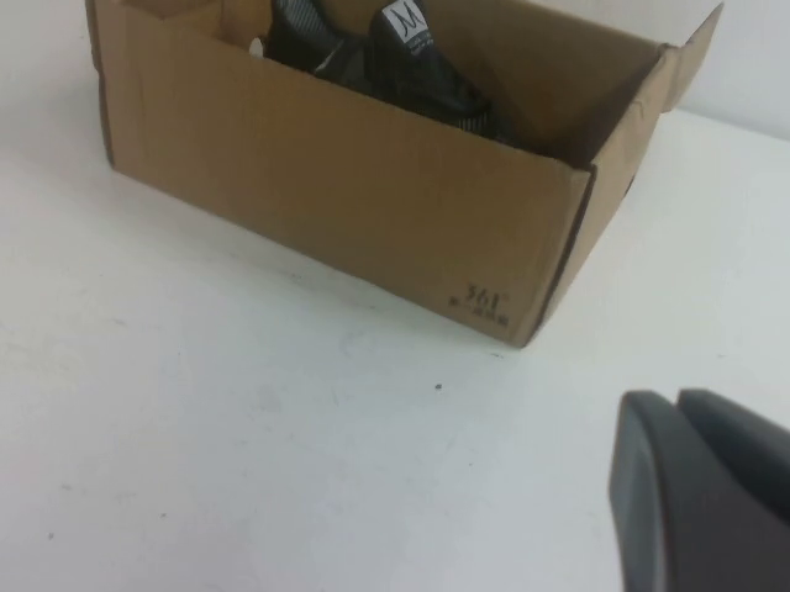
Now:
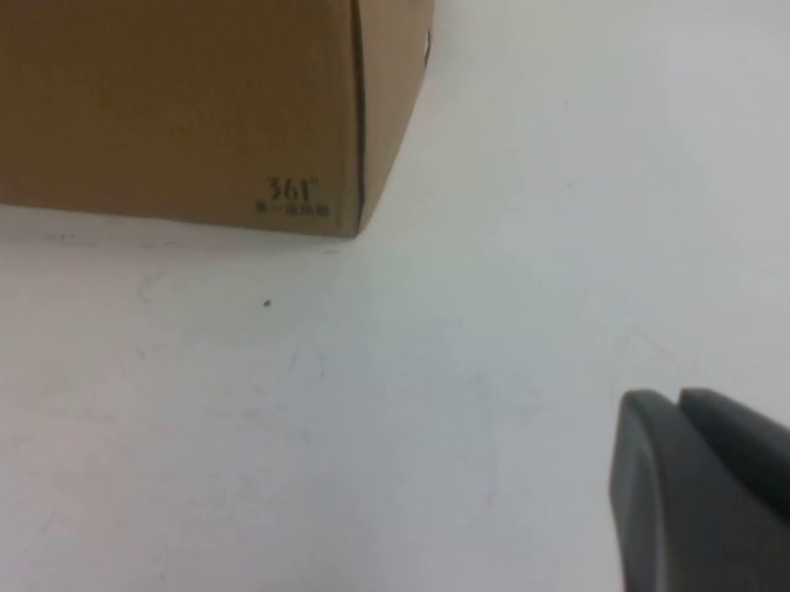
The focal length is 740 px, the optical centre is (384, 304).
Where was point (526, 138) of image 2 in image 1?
[694, 299]
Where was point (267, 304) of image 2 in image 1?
[438, 386]
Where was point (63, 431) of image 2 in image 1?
[270, 444]
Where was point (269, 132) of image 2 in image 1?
[483, 251]
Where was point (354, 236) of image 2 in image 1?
[521, 347]
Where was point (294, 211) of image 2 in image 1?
[479, 313]
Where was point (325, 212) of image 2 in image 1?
[504, 322]
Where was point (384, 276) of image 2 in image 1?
[538, 393]
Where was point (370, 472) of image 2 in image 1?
[489, 563]
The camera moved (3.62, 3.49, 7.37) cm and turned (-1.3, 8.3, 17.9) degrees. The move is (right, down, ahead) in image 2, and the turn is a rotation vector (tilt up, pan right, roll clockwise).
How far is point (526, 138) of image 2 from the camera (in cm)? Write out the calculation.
Match in image 1: (694, 299)
Lens distortion: small
Without the rotation = (694, 299) rotated by (1.3, -8.3, -17.9) degrees = (558, 208)
Disparity in y = 208 - 138 = 70 px
Pixels from centre = 208 - 304 = -96 px
Depth = (focal length · move down - pixels from centre · move ahead) / disparity = (740 · 3.49 - (-96) · 7.37) / 70 = (2582.6 - (-707.52)) / 70 = 3290.12 / 70 = 47.0 cm
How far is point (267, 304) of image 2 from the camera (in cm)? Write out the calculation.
Match in image 1: (438, 386)
Lens distortion: small
Without the rotation = (438, 386) rotated by (1.3, -8.3, -17.9) degrees = (352, 365)
Disparity in x = 352 - 267 = 85 px
Pixels from centre = 352 - 384 = -32 px
Depth = (focal length · move right - pixels from centre · move ahead) / disparity = (740 · 3.62 - (-32) · 7.37) / 85 = (2678.8 - (-235.84)) / 85 = 2914.64 / 85 = 34.3 cm
